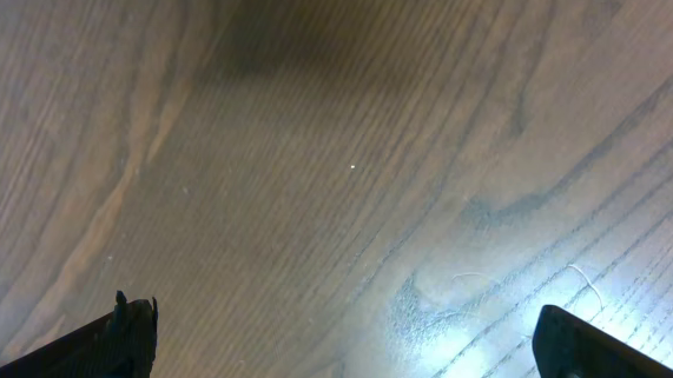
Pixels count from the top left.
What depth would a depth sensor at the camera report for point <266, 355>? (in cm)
25.8 cm
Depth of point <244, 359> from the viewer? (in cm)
26.3 cm
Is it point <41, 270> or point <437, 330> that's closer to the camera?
point <437, 330>
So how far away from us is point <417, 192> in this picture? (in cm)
22.5 cm
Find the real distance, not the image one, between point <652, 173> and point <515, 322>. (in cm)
11.0 cm
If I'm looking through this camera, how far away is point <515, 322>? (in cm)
22.2 cm
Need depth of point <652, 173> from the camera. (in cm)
19.9 cm
